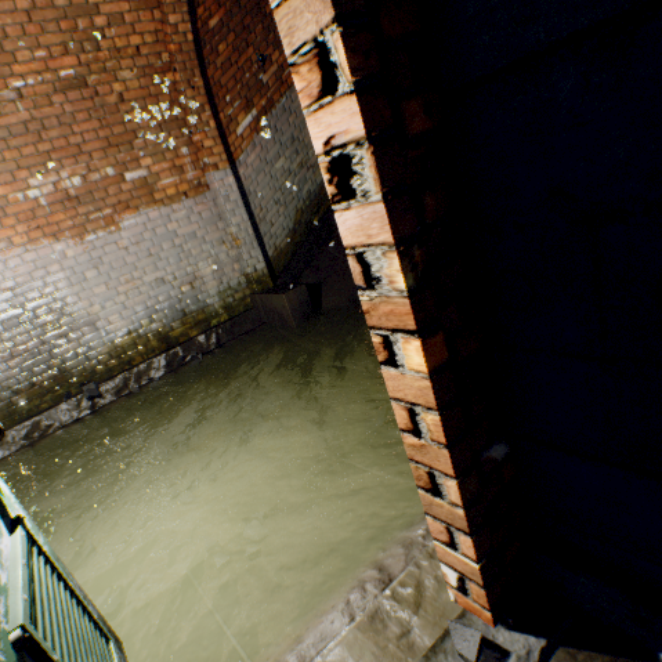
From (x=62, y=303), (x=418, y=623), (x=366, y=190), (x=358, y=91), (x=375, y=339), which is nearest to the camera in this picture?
(x=358, y=91)

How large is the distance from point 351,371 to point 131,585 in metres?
2.91

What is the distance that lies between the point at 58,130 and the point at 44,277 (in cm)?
149

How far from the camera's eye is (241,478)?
357 centimetres

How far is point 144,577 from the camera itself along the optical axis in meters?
2.82

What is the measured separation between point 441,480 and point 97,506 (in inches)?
144

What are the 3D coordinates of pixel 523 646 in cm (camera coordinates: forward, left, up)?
(133, -60, -99)

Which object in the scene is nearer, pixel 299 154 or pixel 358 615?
pixel 358 615

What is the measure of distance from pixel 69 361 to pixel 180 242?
1904 mm

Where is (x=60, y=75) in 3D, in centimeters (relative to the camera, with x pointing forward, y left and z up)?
(446, 266, 248)

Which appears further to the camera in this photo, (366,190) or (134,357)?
(134,357)

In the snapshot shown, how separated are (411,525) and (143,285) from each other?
445 centimetres

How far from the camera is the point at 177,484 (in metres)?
3.80

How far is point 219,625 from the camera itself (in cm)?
207

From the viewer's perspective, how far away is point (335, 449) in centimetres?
355

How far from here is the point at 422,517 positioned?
2013 mm

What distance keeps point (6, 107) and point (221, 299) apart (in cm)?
286

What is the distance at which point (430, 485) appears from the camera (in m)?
1.33

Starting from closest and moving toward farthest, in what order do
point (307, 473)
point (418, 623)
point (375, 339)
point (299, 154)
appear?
point (375, 339)
point (418, 623)
point (307, 473)
point (299, 154)

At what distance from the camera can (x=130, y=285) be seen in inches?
205

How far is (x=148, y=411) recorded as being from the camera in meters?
4.83

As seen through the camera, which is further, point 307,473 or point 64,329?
point 64,329

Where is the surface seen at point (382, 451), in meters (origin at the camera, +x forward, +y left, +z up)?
(3.10, -0.36, -0.86)
